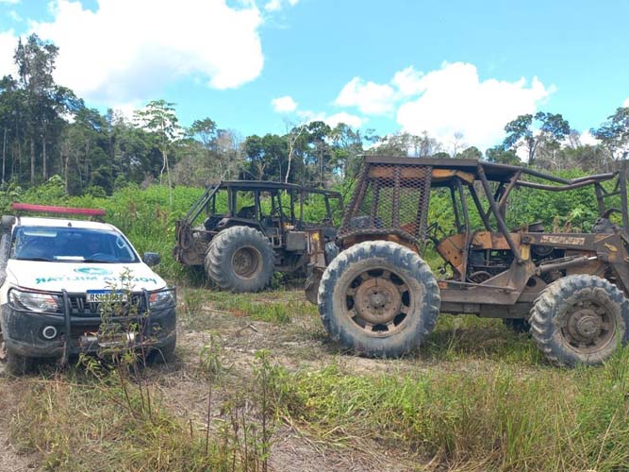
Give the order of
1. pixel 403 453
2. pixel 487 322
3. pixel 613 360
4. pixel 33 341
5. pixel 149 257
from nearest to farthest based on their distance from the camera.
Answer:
pixel 403 453 → pixel 33 341 → pixel 613 360 → pixel 149 257 → pixel 487 322

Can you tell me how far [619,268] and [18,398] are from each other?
20.6 ft

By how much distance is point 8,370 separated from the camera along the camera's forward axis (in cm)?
466

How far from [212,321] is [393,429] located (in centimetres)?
421

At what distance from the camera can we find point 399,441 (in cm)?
368

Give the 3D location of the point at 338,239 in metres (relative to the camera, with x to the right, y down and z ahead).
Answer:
(0.29, 0.04, 6.32)

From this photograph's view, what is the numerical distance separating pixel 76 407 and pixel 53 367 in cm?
116

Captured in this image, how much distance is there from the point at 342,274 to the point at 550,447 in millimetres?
2881

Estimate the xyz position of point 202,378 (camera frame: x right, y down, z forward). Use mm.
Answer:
(-1053, 1330, 4834)

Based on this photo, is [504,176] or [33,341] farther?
[504,176]

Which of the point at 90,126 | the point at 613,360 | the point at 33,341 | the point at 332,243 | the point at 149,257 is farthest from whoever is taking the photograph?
the point at 90,126

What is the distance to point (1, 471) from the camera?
323 centimetres

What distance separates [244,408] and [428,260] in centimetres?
794

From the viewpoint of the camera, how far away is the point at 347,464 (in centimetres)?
342

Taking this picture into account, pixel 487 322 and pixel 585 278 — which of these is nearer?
pixel 585 278

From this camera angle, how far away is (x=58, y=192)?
22778 mm

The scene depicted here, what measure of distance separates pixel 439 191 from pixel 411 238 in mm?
1979

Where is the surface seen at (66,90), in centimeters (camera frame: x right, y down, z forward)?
(-2063, -1212, 4261)

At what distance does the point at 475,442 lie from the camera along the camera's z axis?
11.4ft

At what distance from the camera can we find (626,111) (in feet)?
132

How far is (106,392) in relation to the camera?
3.98m

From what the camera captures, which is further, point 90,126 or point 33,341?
point 90,126

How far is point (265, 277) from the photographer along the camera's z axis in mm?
10766
